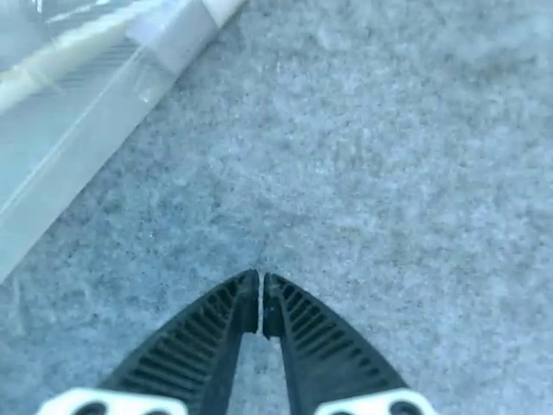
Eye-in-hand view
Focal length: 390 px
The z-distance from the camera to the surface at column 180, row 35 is 149 mm.
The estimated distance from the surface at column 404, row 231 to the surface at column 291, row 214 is 40 mm.
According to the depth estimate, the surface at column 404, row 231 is 135 mm from the camera.
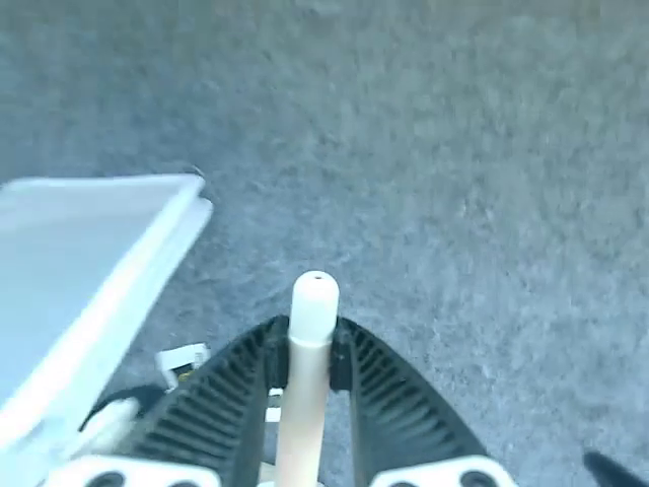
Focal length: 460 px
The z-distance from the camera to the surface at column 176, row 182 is 288 mm.
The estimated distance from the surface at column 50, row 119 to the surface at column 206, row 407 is 295 mm.
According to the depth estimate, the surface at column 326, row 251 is 274 mm from the camera.
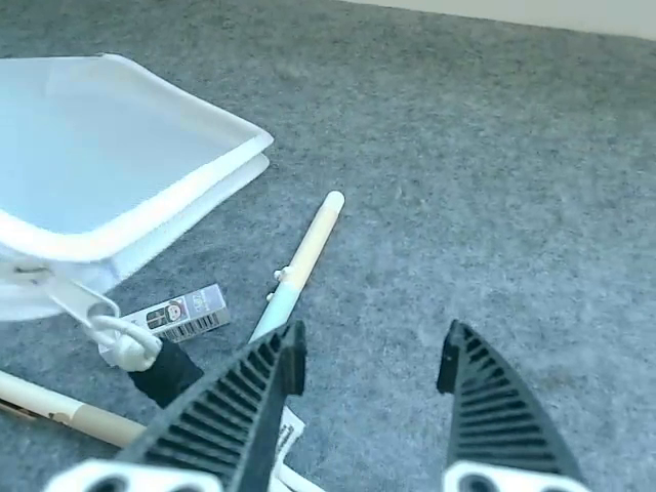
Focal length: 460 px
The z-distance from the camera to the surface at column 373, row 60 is 384 mm.
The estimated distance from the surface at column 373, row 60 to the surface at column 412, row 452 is 305 mm.
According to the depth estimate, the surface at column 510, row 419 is 89 mm from the camera.
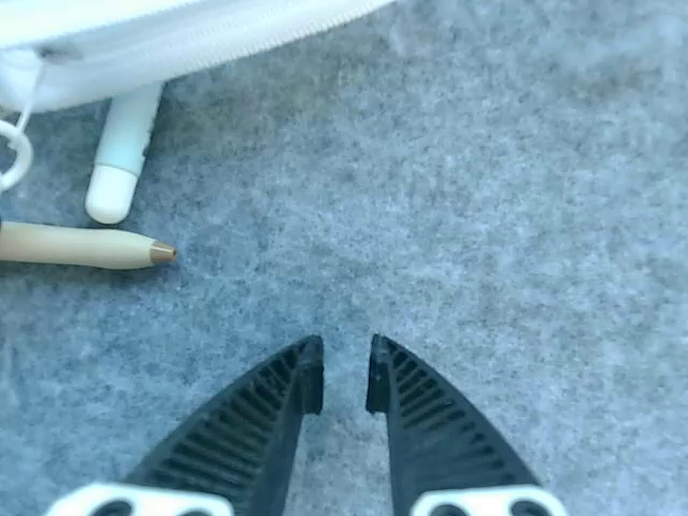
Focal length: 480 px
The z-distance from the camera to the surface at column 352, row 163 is 141 mm.
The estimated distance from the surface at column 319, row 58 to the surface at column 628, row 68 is 92 mm.
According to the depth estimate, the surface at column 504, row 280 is 135 mm from the camera.
